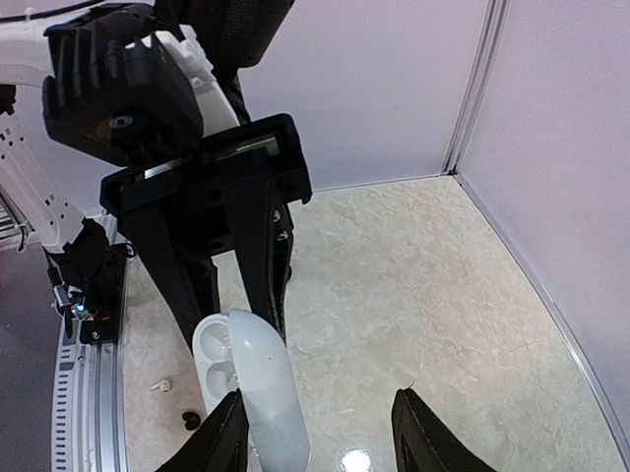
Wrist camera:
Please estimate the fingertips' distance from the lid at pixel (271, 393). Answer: Approx. 1.6 cm.
